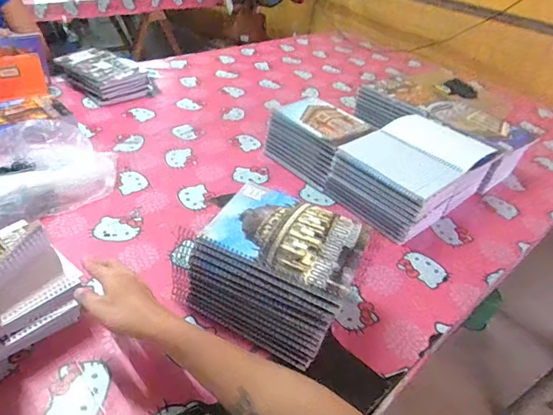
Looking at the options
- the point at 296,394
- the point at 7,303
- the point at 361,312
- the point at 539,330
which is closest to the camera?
the point at 296,394

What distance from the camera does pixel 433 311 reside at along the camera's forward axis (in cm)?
66.4

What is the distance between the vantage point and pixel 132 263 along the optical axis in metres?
0.64

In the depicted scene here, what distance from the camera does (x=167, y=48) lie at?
249.9cm

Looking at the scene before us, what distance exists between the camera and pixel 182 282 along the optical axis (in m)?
0.56

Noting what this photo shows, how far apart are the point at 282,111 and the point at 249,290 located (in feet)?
1.66

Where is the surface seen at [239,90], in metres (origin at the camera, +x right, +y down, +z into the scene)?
(-0.121, -0.375, 1.235)

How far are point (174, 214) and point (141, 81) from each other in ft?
1.89

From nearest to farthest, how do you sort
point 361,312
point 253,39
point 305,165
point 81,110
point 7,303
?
point 7,303, point 361,312, point 305,165, point 81,110, point 253,39

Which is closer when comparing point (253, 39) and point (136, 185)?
point (136, 185)

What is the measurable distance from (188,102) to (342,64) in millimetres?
755

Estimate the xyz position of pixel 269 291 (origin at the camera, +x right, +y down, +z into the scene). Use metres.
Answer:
(-0.009, 0.104, 0.483)

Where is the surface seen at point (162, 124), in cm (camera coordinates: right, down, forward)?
(-31.0, -22.7, 103.3)

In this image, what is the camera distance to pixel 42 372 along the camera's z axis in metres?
0.47

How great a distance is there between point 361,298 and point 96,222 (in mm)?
494

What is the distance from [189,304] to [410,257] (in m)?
0.42

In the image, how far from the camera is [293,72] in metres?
1.43

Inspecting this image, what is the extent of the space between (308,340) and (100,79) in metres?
0.92

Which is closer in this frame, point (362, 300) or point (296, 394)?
point (296, 394)

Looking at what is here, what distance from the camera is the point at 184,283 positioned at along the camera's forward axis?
22.09 inches

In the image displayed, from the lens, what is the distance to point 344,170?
2.633 ft

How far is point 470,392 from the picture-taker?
4.840ft

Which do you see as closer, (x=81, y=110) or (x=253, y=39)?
(x=81, y=110)
